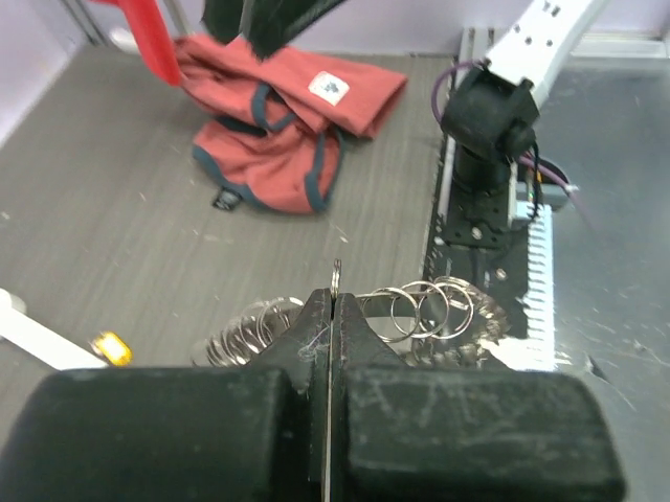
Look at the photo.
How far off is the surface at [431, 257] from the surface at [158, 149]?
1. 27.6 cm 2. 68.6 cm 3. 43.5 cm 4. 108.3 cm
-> 3
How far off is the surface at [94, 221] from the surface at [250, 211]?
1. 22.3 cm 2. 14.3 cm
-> 1
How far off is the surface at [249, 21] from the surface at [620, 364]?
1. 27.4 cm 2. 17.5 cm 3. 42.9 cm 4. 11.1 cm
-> 3
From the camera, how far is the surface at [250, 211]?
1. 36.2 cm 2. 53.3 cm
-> 2
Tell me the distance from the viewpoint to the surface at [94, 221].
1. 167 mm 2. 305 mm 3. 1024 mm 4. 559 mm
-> 4
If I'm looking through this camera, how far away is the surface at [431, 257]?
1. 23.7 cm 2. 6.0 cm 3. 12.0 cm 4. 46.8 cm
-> 4
